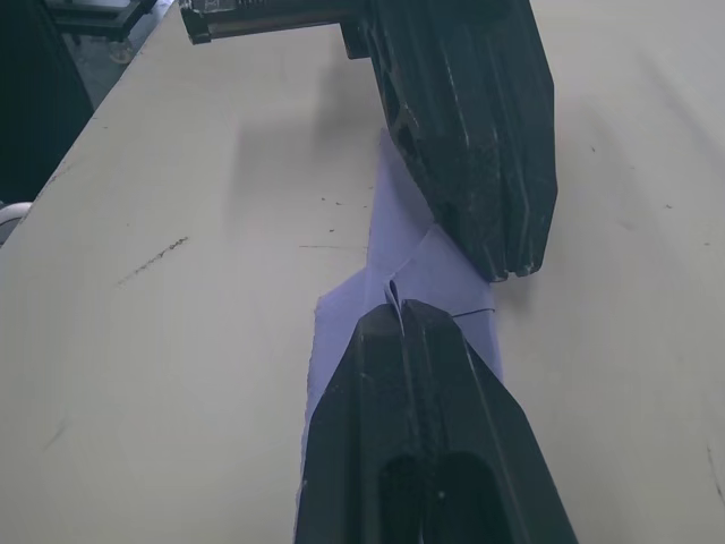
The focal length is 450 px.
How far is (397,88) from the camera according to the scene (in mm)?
98

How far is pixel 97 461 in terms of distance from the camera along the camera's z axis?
90 mm

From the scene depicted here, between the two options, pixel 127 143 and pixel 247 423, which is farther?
pixel 127 143

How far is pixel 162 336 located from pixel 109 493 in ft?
0.11

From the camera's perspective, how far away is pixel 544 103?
9.4cm

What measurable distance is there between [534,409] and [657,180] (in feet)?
0.30

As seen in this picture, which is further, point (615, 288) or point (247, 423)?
point (615, 288)

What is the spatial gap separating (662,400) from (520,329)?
0.113 feet

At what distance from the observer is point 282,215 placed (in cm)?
12.9

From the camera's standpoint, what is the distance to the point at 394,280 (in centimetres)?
10.9

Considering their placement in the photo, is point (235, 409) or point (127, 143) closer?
point (235, 409)

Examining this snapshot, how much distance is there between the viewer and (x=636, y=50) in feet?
0.59

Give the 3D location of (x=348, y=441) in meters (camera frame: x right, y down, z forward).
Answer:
(-0.002, 0.024, 0.061)

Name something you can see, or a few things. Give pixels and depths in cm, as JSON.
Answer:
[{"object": "paper", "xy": [340, 329], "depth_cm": 10.6}]

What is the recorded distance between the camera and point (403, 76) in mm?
95

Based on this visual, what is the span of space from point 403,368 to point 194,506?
0.170 ft

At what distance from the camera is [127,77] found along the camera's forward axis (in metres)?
0.17

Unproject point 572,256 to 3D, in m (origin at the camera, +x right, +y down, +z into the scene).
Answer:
(0.058, -0.003, 0.121)
